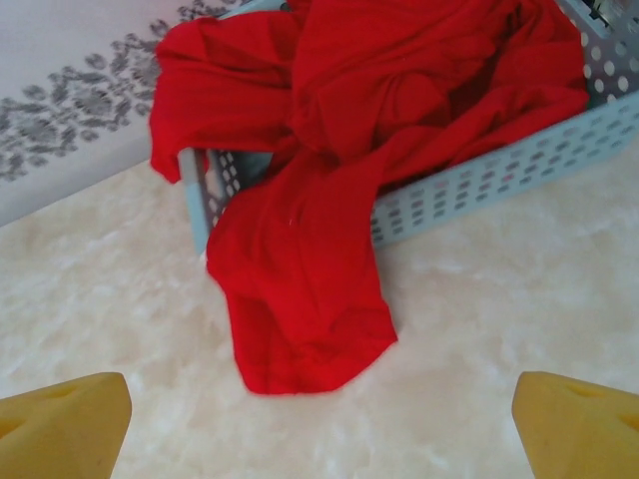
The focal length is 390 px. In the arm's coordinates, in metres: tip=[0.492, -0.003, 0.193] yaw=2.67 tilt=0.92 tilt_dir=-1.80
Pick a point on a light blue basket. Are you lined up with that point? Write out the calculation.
Light blue basket: pixel (480, 185)
Spot straight below the gripper: (404, 410)
Gap right in the picture ≈ 0.063 m
Gap up in the picture ≈ 0.125 m
Picture right, in the arm's axes = (cos(yaw), sin(yaw)) = (cos(2.67), sin(2.67)) = (-0.891, 0.454)
Picture up, in the arm's axes = (-sin(yaw), cos(yaw)) = (-0.454, -0.891)
Move = gap right · picture right + gap up · picture up = 0.063 · (-0.891, 0.454) + 0.125 · (-0.454, -0.891) = (-0.113, -0.083) m
Target = tip + move = (0.492, -0.003) + (-0.113, -0.083) = (0.379, -0.086) m
Length of the move = √((-0.113)² + (-0.083)²) = 0.140 m
Lined up (within 0.02 m)? 0.140 ≥ 0.02, so no
